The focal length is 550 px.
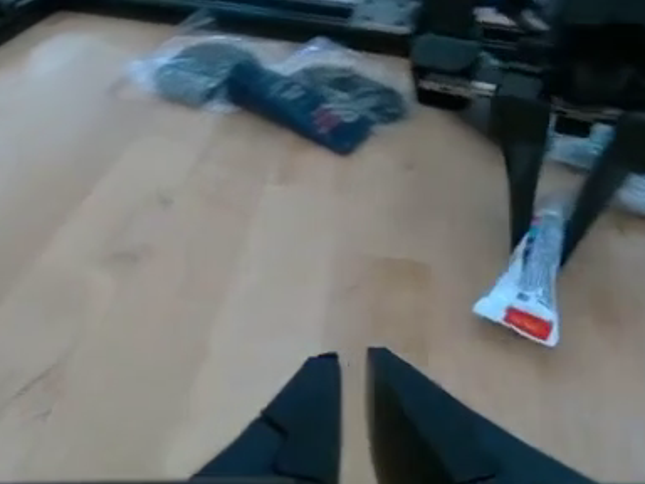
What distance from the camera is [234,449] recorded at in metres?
0.07

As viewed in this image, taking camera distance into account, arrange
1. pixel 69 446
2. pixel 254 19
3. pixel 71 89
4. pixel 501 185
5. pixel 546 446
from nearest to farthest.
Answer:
pixel 69 446 → pixel 546 446 → pixel 501 185 → pixel 71 89 → pixel 254 19

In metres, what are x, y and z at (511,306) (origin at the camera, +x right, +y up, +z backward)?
(0.082, -0.028, -0.239)

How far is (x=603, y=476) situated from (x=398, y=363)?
151 mm

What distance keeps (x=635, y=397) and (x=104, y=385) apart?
0.22 meters

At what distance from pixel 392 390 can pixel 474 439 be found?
0.061 feet

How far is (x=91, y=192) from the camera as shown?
0.993 feet

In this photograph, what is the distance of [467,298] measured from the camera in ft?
0.88

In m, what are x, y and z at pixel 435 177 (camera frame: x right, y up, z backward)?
(0.071, 0.041, -0.352)

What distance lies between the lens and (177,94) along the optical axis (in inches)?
15.71

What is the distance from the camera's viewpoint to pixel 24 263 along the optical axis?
25.4 cm

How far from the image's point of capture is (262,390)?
21.3 cm

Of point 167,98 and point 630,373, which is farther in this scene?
point 167,98

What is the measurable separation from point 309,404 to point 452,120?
1.220 ft

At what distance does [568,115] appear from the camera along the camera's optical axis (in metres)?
0.28

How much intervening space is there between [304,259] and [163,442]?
0.12 meters

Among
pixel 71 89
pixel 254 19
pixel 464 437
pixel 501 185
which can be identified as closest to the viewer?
pixel 464 437

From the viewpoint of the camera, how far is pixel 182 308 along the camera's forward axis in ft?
0.80

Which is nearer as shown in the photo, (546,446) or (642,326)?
(546,446)

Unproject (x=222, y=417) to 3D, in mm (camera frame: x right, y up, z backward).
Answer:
(-38, -67, -201)

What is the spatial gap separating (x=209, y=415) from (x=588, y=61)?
228 mm

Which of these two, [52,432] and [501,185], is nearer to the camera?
[52,432]

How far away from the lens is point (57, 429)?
0.622 feet
